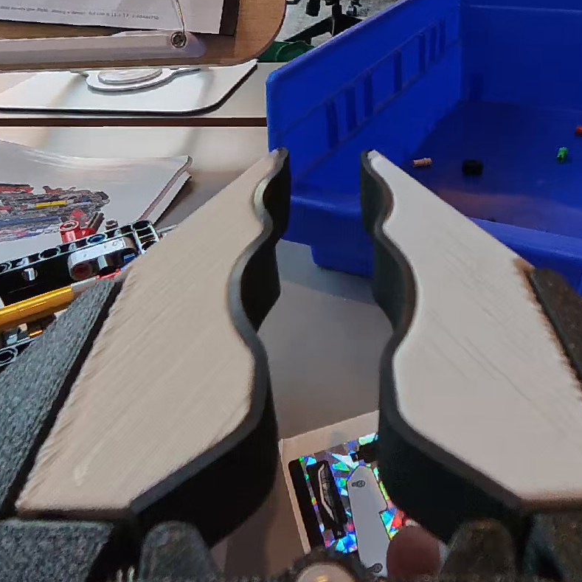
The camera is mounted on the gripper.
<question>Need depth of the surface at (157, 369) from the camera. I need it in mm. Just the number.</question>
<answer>82</answer>
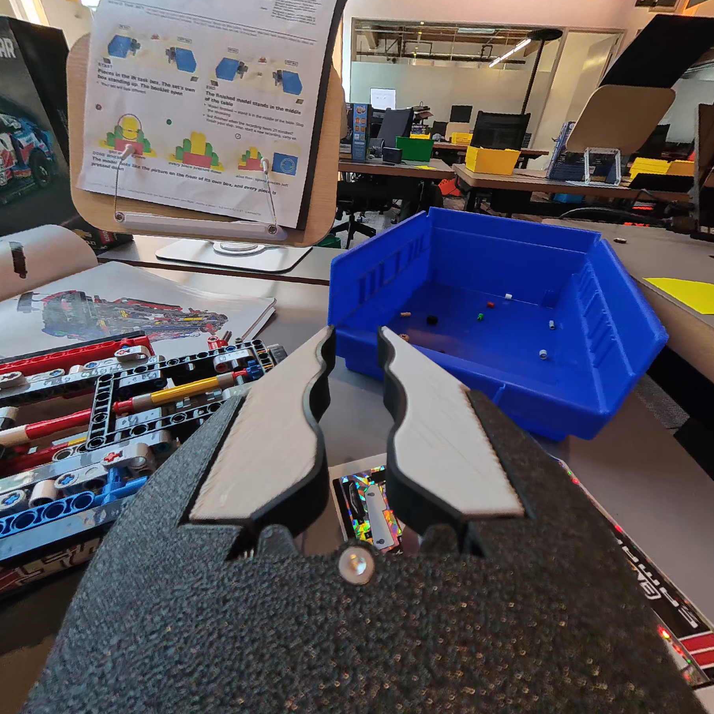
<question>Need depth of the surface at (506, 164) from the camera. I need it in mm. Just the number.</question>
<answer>1564</answer>
